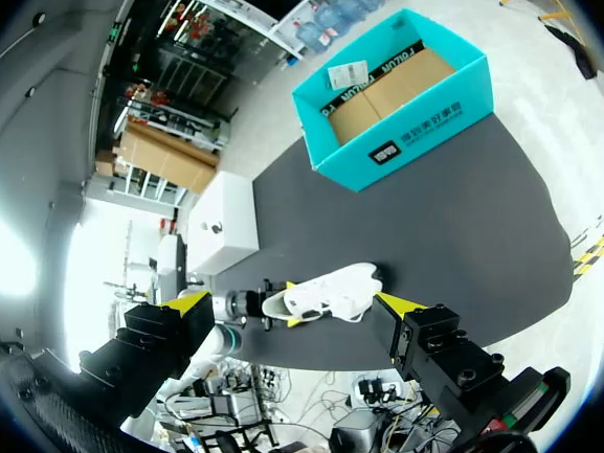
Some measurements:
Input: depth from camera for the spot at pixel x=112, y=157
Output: 10.8 ft
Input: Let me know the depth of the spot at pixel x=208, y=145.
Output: 11.1 ft
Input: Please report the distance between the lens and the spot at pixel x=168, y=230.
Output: 15.3 ft
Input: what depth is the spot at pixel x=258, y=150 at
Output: 8.3 ft
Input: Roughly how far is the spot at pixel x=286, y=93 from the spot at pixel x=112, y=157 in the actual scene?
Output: 13.1 ft
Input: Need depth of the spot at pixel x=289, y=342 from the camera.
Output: 1.9 ft
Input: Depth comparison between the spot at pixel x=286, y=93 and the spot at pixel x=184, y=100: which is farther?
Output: The spot at pixel x=184, y=100
